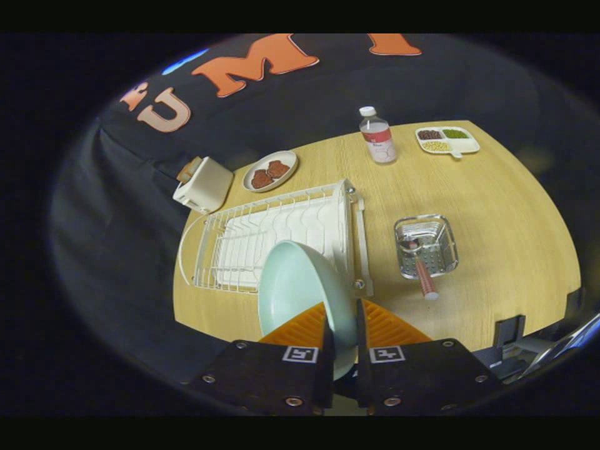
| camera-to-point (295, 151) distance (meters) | 0.594 |
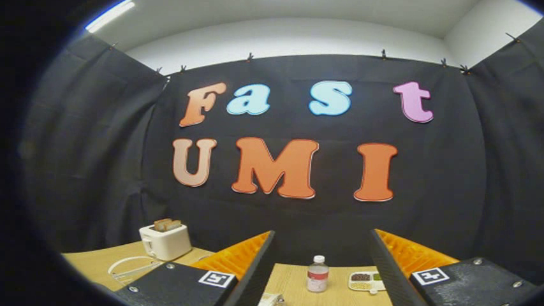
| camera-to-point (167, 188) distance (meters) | 0.864 |
